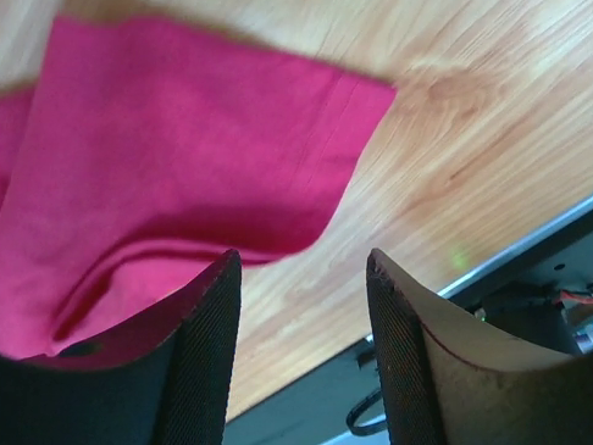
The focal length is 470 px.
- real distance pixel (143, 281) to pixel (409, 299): 0.14 m
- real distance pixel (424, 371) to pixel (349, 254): 0.16 m
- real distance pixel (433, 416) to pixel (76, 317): 0.19 m
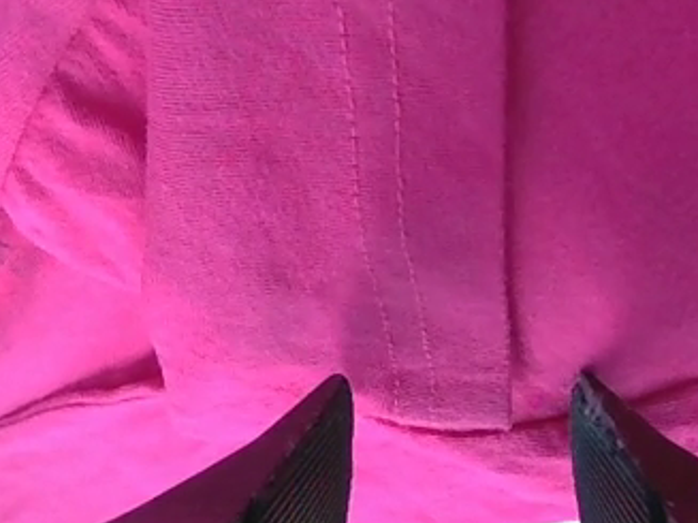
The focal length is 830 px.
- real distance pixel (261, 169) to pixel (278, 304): 0.03 m
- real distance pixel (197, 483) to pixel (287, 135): 0.06 m
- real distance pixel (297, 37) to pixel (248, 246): 0.04 m
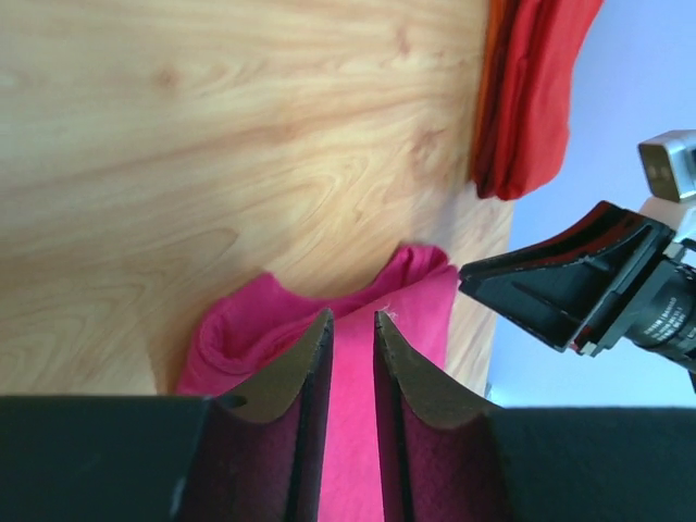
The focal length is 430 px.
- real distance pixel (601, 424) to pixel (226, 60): 0.14 m
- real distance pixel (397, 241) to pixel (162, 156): 0.18 m
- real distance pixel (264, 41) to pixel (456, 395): 0.13 m
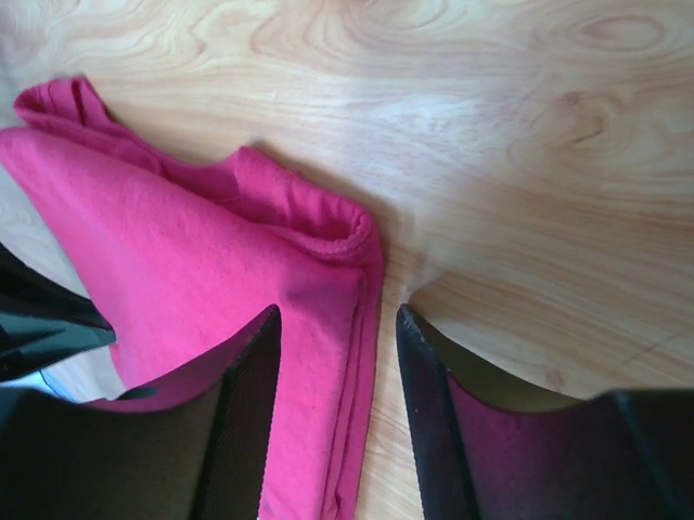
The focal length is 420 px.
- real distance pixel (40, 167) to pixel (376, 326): 0.19 m
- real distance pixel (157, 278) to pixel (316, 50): 0.13 m
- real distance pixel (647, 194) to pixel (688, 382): 0.05 m
